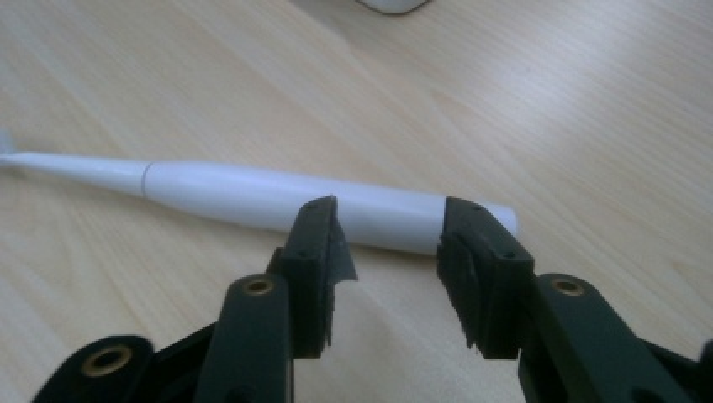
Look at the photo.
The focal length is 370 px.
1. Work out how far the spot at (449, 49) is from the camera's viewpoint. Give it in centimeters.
23.6
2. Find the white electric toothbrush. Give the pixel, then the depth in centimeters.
(253, 195), 14.5 cm
